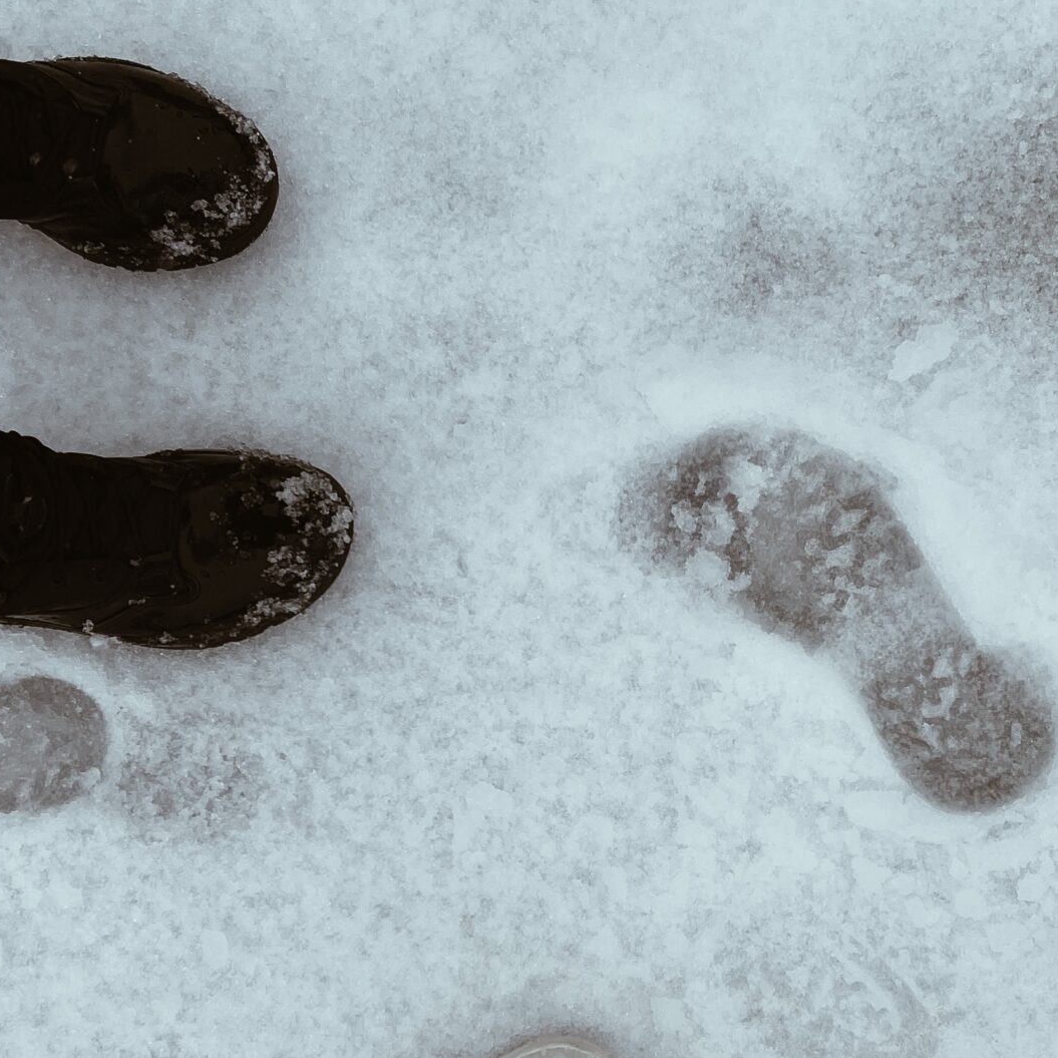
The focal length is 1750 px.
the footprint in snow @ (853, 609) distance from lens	39.3 inches.
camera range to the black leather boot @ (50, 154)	37.3 inches.
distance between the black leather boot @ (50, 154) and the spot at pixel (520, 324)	10.7 inches.
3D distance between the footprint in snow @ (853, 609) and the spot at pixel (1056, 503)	5.1 inches.
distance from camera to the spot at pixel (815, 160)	39.7 inches.
